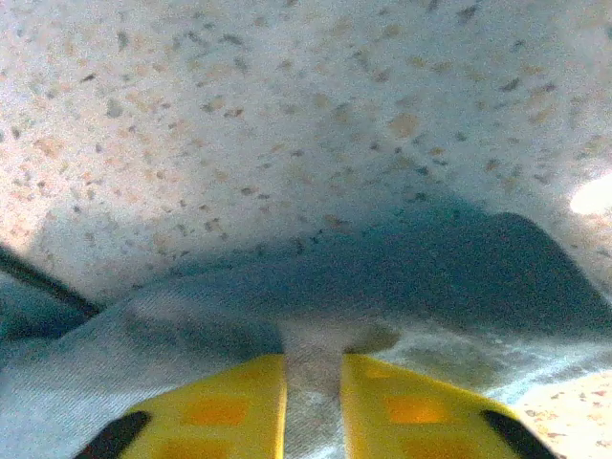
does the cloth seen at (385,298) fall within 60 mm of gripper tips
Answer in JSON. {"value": true}
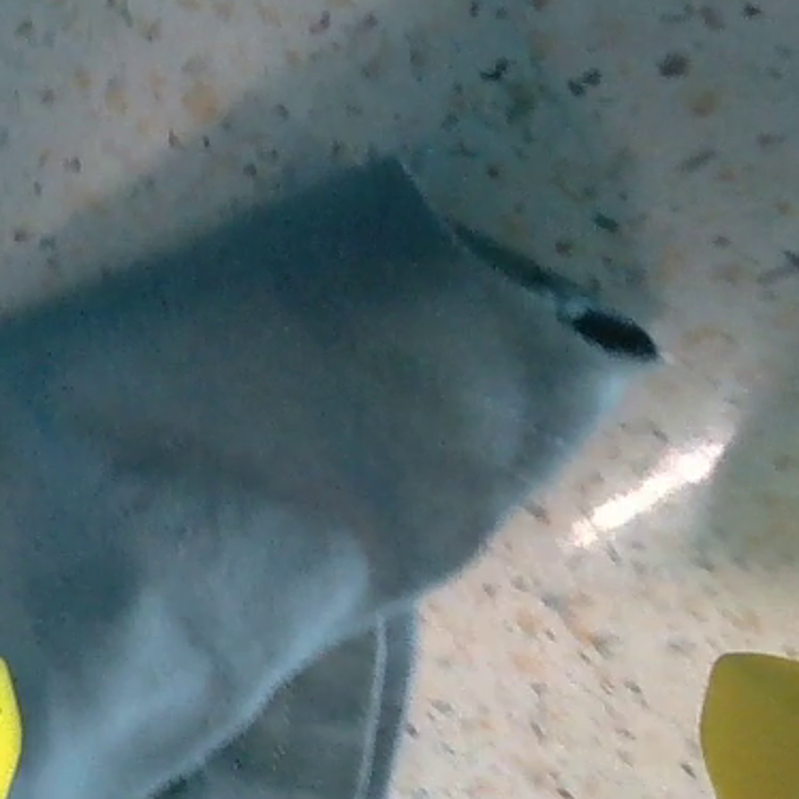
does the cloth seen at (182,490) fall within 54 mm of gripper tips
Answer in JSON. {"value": true}
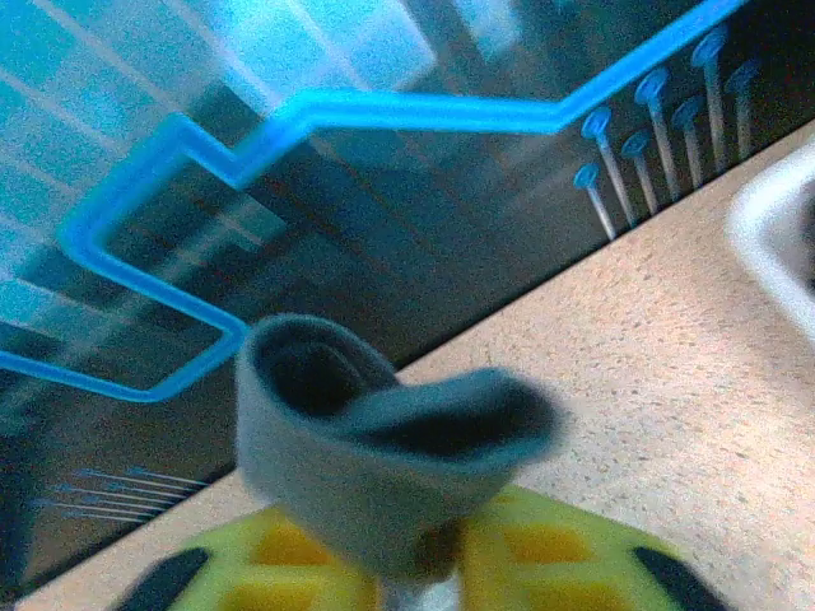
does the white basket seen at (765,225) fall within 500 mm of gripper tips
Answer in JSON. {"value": true}
